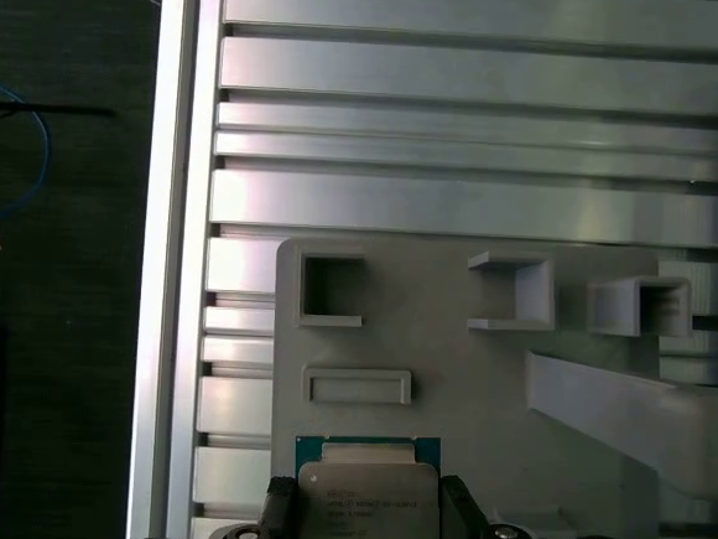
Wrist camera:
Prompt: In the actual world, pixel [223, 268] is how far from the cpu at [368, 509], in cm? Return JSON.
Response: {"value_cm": 17.7}

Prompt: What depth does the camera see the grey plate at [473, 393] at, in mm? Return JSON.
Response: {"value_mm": 272}

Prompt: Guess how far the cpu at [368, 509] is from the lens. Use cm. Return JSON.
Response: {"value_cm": 13.8}

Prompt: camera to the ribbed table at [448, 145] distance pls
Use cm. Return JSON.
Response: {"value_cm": 28.9}

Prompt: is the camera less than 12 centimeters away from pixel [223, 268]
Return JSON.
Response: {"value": false}

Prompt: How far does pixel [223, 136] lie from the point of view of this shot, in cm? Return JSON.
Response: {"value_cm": 28.6}

